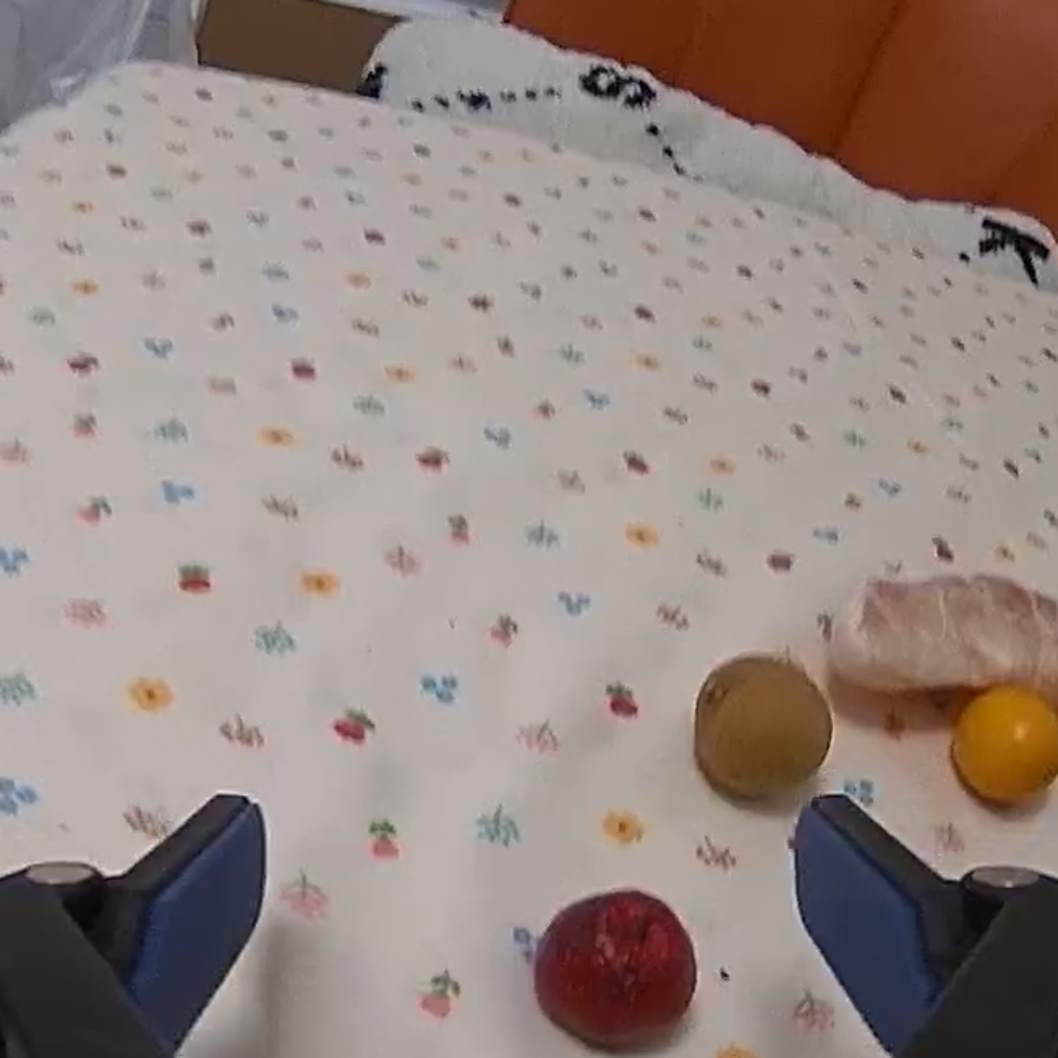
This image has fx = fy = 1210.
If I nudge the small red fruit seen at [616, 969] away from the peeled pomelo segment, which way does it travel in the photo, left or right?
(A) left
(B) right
(A)
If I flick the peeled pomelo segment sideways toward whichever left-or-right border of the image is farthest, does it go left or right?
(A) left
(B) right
(A)
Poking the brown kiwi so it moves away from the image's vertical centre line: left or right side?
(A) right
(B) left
(B)
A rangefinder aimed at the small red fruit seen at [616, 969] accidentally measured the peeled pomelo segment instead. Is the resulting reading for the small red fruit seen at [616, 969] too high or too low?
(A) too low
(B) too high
(B)
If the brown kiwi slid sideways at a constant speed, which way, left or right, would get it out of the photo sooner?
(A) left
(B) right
(B)
